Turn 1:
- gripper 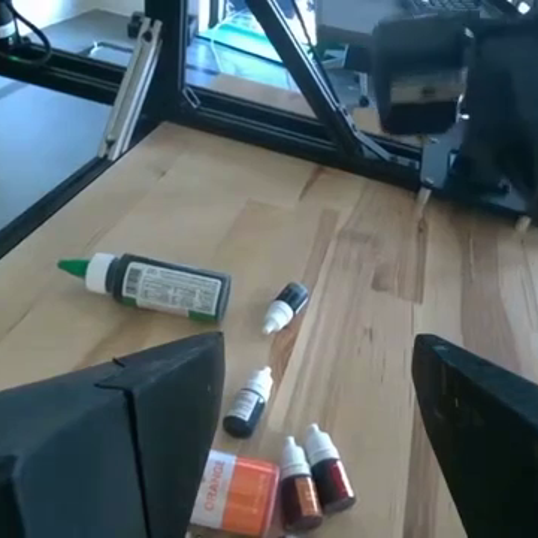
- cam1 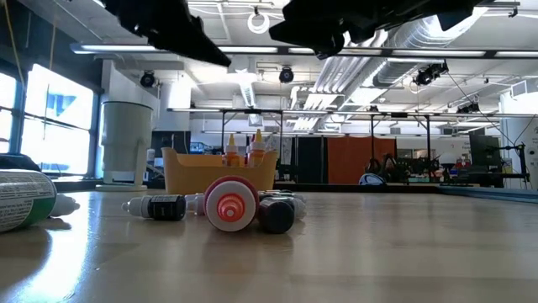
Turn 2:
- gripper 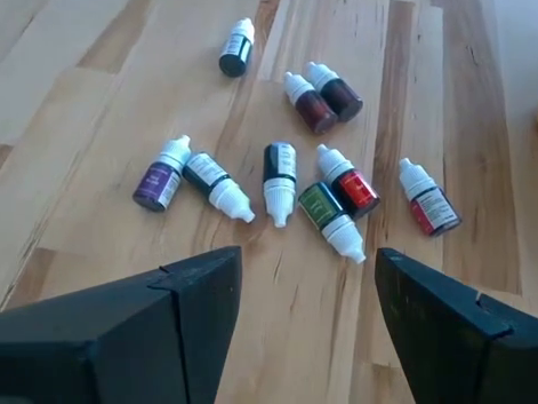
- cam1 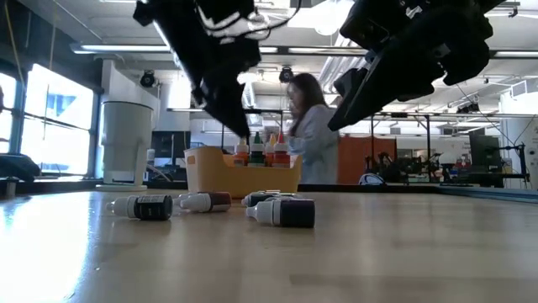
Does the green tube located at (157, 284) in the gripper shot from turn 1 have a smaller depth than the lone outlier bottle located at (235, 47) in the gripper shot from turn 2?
No
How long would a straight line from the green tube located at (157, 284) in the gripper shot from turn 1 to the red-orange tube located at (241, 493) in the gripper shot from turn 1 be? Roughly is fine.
6 in
